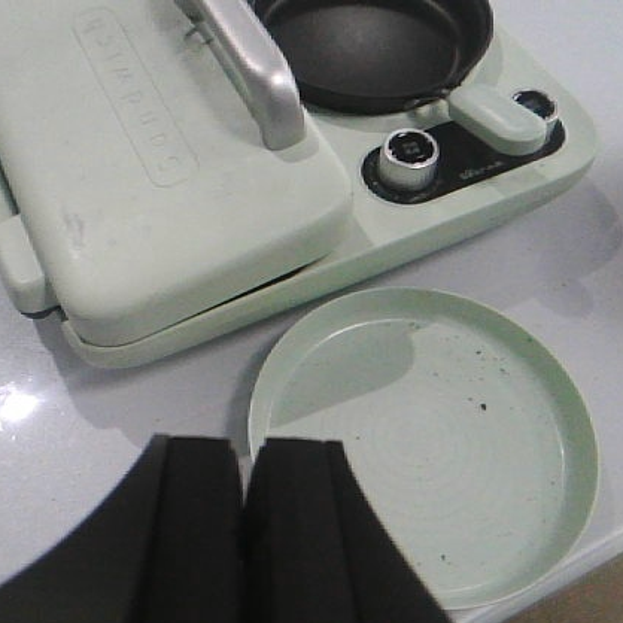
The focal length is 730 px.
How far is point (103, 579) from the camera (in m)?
0.08
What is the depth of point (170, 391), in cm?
43.2
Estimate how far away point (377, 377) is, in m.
0.43
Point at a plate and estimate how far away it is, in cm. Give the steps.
Position in the image: (461, 424)
Opposite edges: (300, 321), (576, 541)
Apparent size = sqrt((576 - 300)^2 + (541 - 321)^2) = 353 px
Real size ≈ 18.3 cm
Distance = focal length * real size / apparent size = 730 * 18.3 / 353 = 37.8 cm
